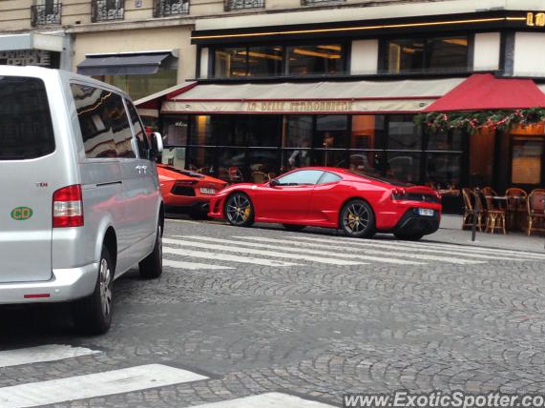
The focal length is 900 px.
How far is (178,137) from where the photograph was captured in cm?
2624

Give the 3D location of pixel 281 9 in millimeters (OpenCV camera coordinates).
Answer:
(232, -5280, 24228)

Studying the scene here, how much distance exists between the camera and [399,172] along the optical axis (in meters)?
21.9

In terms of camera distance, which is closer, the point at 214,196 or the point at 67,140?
the point at 67,140

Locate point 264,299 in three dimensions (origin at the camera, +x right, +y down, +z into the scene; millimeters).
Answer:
(-71, 887, 8303)

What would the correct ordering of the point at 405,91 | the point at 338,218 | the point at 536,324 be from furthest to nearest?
the point at 405,91 → the point at 338,218 → the point at 536,324

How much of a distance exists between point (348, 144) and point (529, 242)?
636 cm

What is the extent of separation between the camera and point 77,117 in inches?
246

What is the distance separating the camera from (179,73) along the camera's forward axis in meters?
26.6

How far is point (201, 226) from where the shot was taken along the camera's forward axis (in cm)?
1683

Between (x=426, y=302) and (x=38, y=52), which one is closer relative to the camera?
(x=426, y=302)

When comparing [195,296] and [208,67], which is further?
[208,67]

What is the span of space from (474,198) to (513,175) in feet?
5.63

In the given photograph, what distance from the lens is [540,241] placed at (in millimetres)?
17907

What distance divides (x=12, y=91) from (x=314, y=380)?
9.07ft

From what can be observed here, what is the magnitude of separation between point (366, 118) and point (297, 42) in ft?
11.1

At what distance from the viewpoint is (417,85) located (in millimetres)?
21465

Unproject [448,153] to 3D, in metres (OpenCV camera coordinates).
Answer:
(4.14, -1.18, 21.14)

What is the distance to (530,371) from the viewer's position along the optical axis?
579 cm

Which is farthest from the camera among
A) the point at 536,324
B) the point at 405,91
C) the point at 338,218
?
the point at 405,91

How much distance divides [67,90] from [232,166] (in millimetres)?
18657

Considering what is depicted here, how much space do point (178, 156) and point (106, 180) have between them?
19.7m

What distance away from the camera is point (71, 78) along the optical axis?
6.45 m
